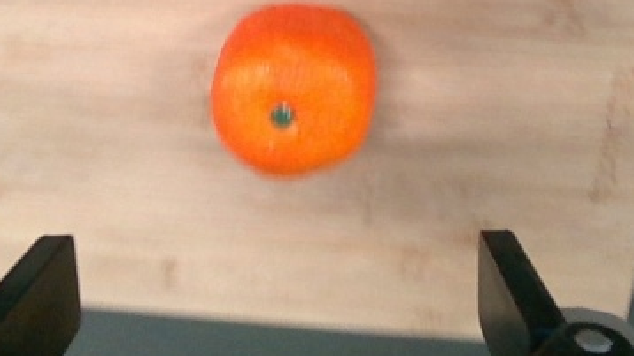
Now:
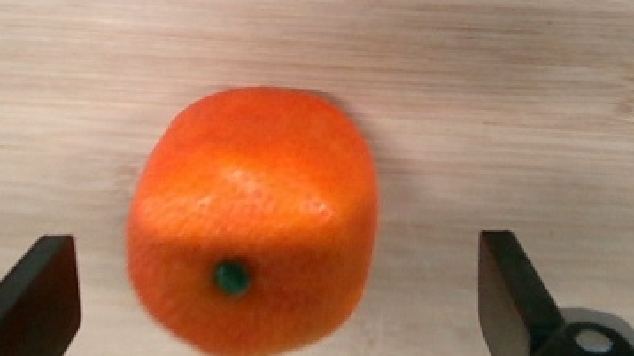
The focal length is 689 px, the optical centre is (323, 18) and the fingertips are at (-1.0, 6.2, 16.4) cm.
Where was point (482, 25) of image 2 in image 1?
out of view
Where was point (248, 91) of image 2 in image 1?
[287, 6]
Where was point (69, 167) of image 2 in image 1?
[159, 62]
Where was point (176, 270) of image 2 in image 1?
[245, 111]
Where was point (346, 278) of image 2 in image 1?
[355, 122]
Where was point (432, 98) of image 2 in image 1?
[415, 13]
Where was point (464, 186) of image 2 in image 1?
[437, 77]
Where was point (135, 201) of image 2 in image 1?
[216, 75]
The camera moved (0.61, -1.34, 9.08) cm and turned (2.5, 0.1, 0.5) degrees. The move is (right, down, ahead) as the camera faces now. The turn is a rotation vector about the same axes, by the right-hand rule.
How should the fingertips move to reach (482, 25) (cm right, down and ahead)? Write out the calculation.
Match in image 1: out of view, so can't triangulate
Estimated depth: about 20.1 cm
Right of the camera = (x - centre x) * depth / focal length = (482 - 323) * 20.1 / 689 = 4.6 cm
Down from the camera = (y - centre y) * depth / focal length = (25 - 18) * 20.1 / 689 = 0.2 cm
Offset = (right, down, depth) - fingertips = (4.6, 0.2, 20.1) - (-1.0, 6.2, 16.4) = (5.6, -6.0, 3.7) cm
Between the fingers? no
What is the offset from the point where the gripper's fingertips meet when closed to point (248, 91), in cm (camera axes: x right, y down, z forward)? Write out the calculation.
Match in image 1: (287, 6)
Lens distortion: small
Without the rotation = (287, 6) rotated by (-2.5, -0.1, -0.5) degrees = (286, 36)
Parallax in y = 36 - 91 = -55 px
Pixels from centre = 36 - 18 = 18 px
Depth = (focal length * move down - pixels from centre * move ahead) / parallax = (689 * (-1.34) - 18 * 9.08) / (-55) = (-923.26 - 163.44) / (-55) = -1086.7 / (-55) = 19.8 cm
Right of the camera = (x - centre x) * depth / focal length = (248 - 323) * 19.8 / 689 = -2.2 cm
Down from the camera = (y - centre y) * depth / focal length = (91 - 18) * 19.8 / 689 = 2.1 cm
Offset = (right, down, depth) - fingertips = (-2.2, 2.1, 19.8) - (-1.0, 6.2, 16.4) = (-1.2, -4.1, 3.4) cm
Between the fingers? no
